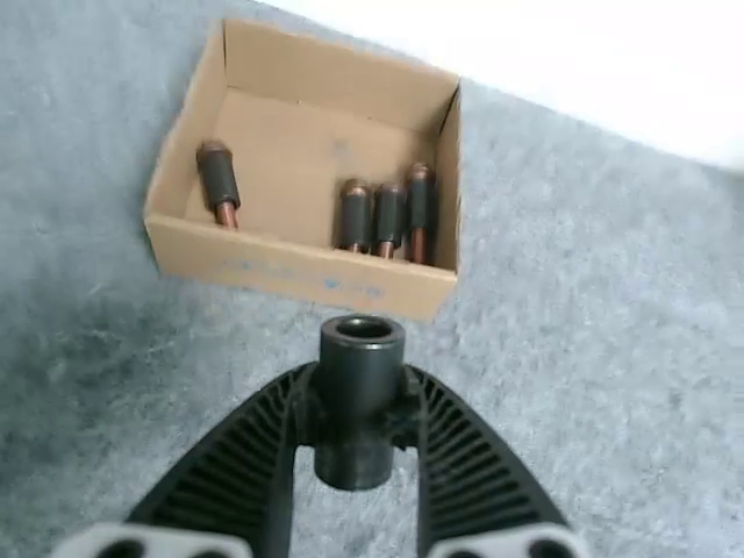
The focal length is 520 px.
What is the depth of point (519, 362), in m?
0.306
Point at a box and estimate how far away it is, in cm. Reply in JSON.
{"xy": [310, 113], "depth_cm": 36.0}
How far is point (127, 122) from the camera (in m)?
0.324
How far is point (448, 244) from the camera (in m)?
0.291
